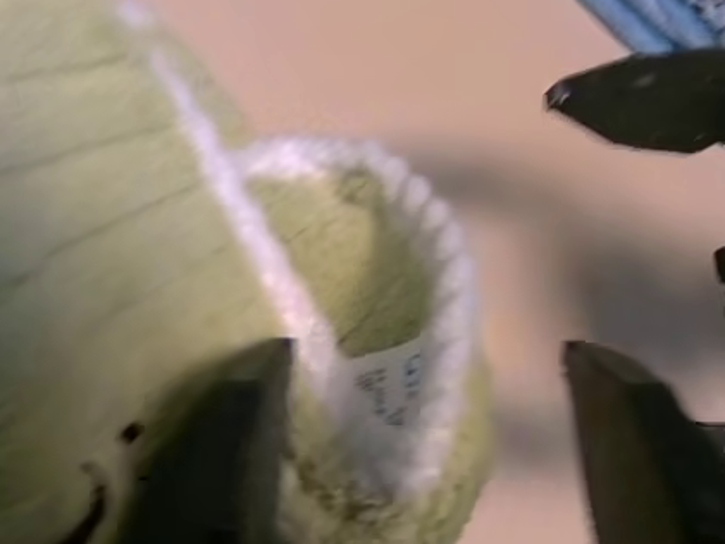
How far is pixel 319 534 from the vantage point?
0.117m

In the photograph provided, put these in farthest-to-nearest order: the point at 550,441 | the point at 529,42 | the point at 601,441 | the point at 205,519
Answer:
the point at 529,42
the point at 550,441
the point at 601,441
the point at 205,519

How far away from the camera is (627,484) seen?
8.8 cm

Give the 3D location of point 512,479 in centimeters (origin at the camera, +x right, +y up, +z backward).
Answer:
(4.3, -6.0, -19.2)

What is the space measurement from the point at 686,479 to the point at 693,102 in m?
0.098

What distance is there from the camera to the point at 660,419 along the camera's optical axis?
3.44 inches

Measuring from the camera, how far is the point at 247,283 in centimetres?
13.4

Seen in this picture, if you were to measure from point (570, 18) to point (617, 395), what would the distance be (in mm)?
283

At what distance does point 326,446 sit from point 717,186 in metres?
0.279

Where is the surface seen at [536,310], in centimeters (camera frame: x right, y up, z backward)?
(5.8, -1.3, -22.8)

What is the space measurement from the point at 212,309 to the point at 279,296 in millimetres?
15

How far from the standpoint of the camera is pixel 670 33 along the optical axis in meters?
0.344

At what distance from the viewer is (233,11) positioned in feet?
0.719

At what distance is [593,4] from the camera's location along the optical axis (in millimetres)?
345

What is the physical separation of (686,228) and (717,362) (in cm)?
6.4

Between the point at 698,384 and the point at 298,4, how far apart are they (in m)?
0.201

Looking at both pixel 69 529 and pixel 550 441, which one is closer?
pixel 69 529

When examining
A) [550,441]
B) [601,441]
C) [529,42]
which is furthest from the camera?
[529,42]

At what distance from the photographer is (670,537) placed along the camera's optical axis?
7.3cm

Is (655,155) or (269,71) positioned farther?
(655,155)

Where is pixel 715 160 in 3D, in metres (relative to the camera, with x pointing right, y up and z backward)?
(0.176, 0.055, -0.338)

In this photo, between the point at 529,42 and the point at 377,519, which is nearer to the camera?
the point at 377,519

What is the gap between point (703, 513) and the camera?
0.072 m
